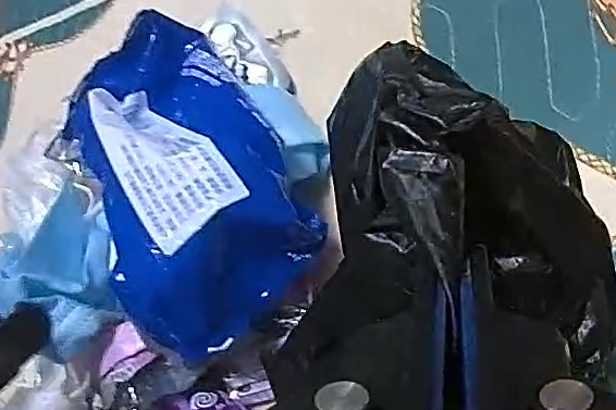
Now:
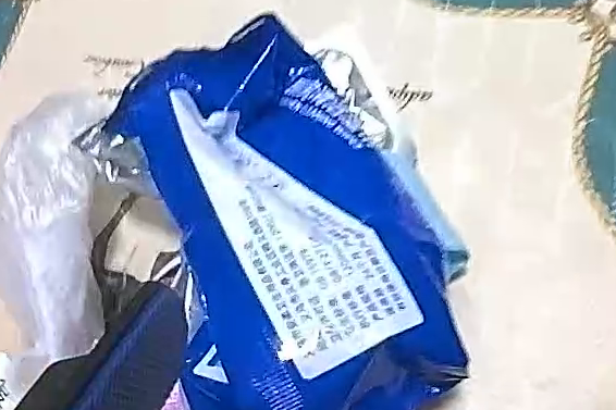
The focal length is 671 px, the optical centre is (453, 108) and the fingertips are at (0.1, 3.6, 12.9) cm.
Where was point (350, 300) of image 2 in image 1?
[190, 190]
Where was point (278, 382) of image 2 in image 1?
[153, 264]
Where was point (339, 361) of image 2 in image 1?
[186, 237]
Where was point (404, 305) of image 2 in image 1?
[231, 184]
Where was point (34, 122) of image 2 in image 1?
[21, 154]
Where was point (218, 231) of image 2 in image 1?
[112, 173]
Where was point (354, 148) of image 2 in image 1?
[215, 86]
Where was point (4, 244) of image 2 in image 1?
[16, 247]
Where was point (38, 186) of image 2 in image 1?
[28, 196]
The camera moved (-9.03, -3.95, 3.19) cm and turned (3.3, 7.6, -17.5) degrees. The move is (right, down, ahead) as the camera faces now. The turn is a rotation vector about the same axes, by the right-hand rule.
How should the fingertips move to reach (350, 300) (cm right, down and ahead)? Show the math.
In image 1: (190, 190)
Lens distortion: significant, but it mostly cancels in the depth
Without the rotation = (190, 190) rotated by (-3.3, -7.6, 17.5) degrees = (61, 132)
Shift in x = 61 − 350 = -289 px
Pixels from centre = 61 − 453 = -392 px
Depth = (focal length × move right − pixels from centre × move ahead) ÷ shift = (671 × (-9.03) − (-392) × 3.19) ÷ (-289) = (-6059.13 − (-1250.48)) ÷ (-289) = -4808.65 ÷ (-289) = 16.6 cm
Right of the camera ≈ -2.6 cm
Down from the camera ≈ 4.9 cm
From the fingertips = (right, down, depth) − fingertips = (-2.6, 4.9, 16.6) − (0.1, 3.6, 12.9) = (-2.7, 1.3, 3.7) cm
Between the fingers? no
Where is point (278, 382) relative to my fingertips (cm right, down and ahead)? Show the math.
In image 1: (153, 264)
Lens distortion: too large to triangulate
Estimated depth ≈ 14.5 cm
Right of the camera ≈ -4.1 cm
Down from the camera ≈ 6.4 cm
From the fingertips = (right, down, depth) − fingertips = (-4.1, 6.4, 14.5) − (0.1, 3.6, 12.9) = (-4.2, 2.8, 1.6) cm
Between the fingers? no
